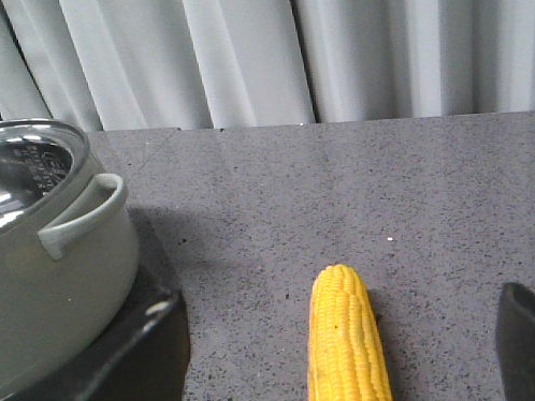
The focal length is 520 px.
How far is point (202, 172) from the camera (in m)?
0.64
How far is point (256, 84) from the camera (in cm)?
70.0
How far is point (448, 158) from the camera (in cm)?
58.3
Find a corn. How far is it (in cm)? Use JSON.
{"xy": [347, 362], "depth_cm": 31.1}
